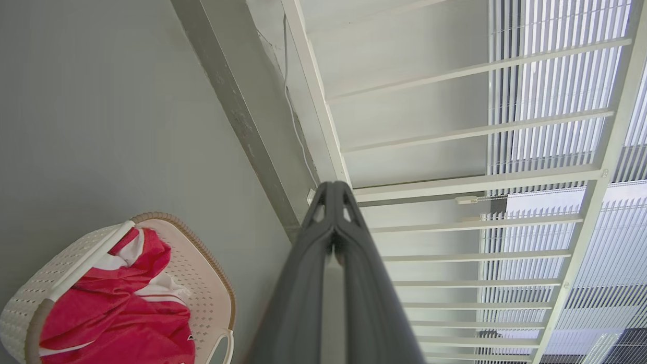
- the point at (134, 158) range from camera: 46 centimeters
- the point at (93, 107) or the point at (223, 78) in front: The point at (93, 107)
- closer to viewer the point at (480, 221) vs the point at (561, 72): The point at (561, 72)
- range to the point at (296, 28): 68 centimeters
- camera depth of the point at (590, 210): 80 centimeters
